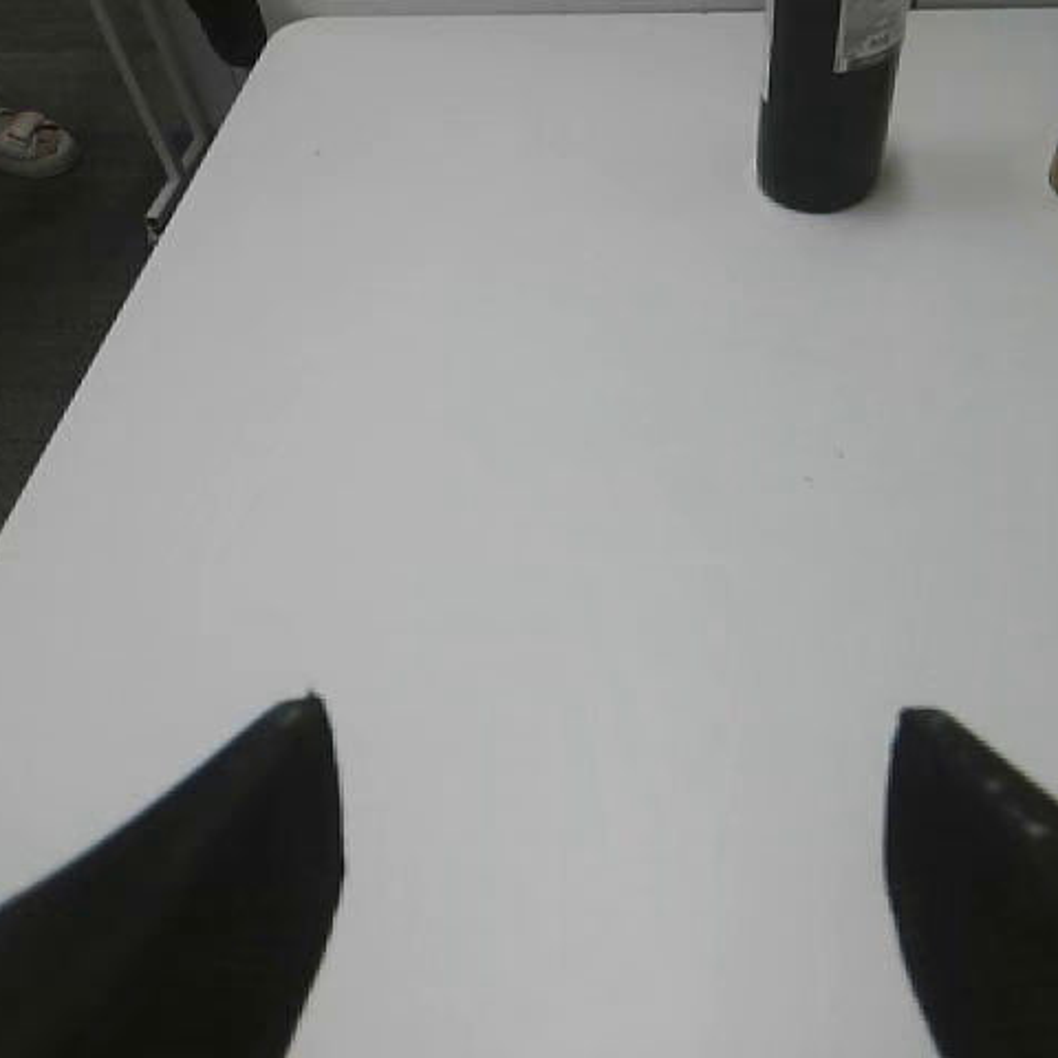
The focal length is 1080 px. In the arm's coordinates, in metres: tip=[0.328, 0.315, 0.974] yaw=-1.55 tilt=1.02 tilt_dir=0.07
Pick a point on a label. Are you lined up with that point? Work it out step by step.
Label: at (856, 34)
Where the gripper would land if it went straight down: below the picture
Offset right in the picture ≈ 0.097 m
Offset up in the picture ≈ 0.380 m
Picture right, in the arm's axes = (cos(yaw), sin(yaw)) = (cos(-1.55), sin(-1.55)) = (0.021, -1.000)
Picture up, in the arm's axes = (-sin(yaw), cos(yaw)) = (1.000, 0.021)
Move = offset right × picture right + offset up × picture up = 0.097 × (0.021, -1.000) + 0.380 × (1.000, 0.021) = (0.382, -0.089) m
New position = tip + move = (0.328, 0.315) + (0.382, -0.089) = (0.710, 0.226) m
Distance to move = √(0.382² + (-0.089)²) = 0.392 m
Lined up (within 0.02 m)? 0.392 ≥ 0.02, so no
